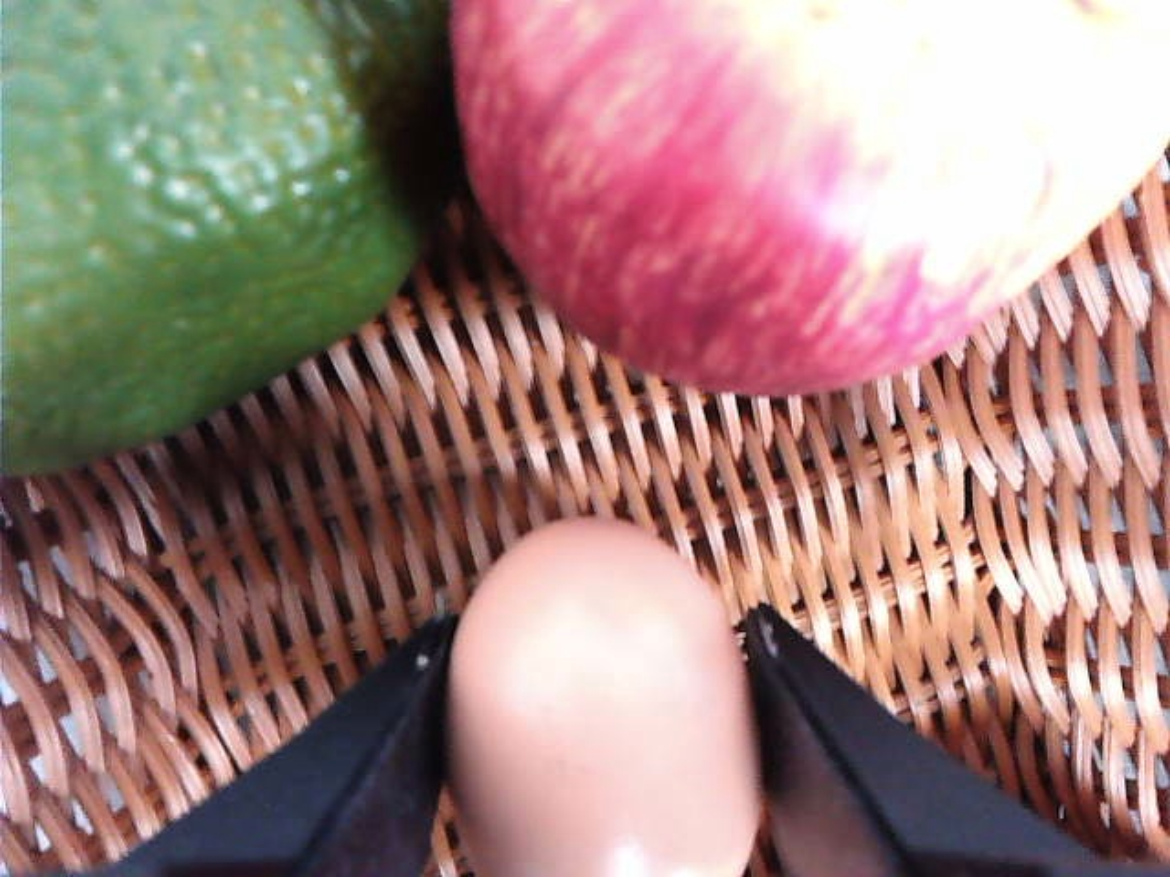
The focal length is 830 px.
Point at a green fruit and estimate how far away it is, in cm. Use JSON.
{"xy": [185, 220], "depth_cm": 7.9}
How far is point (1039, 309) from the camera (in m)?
0.12
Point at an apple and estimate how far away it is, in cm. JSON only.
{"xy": [823, 183], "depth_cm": 6.2}
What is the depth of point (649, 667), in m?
0.10
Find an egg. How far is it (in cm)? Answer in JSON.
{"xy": [604, 695], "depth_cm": 9.9}
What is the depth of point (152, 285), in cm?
8.2
